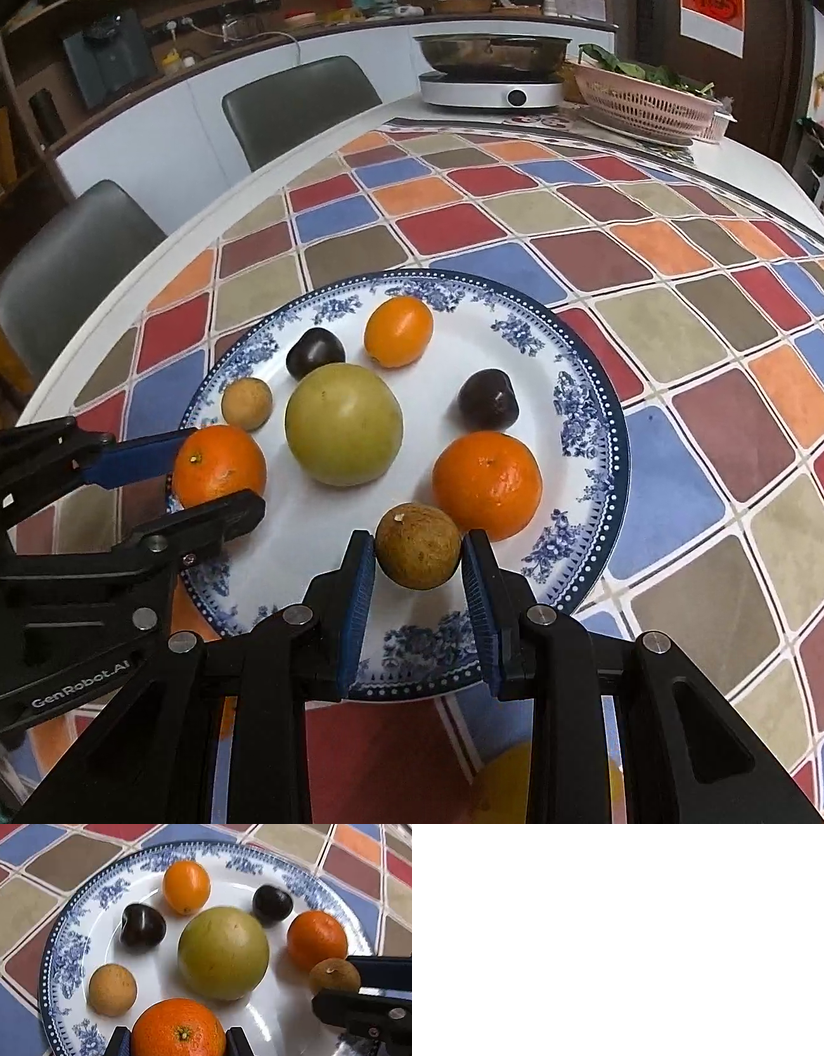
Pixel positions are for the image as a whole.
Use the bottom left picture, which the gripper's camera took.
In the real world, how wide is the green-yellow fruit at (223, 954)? 4.7 centimetres
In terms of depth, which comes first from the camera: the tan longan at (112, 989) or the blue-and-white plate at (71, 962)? The tan longan
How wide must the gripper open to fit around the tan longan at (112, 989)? 2.5 centimetres
